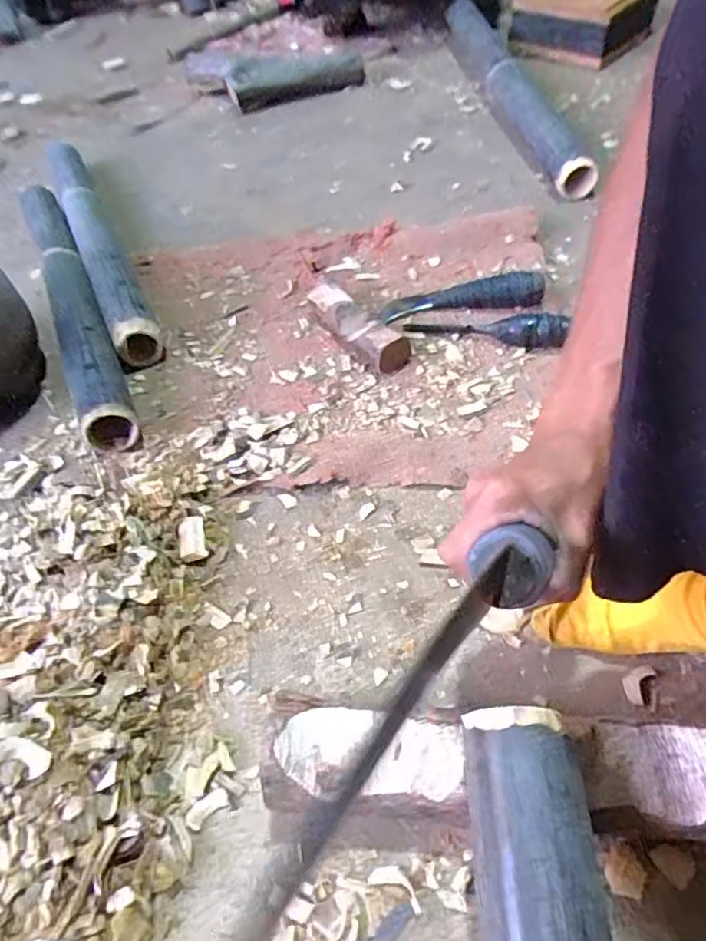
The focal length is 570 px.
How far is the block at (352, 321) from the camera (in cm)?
70.7
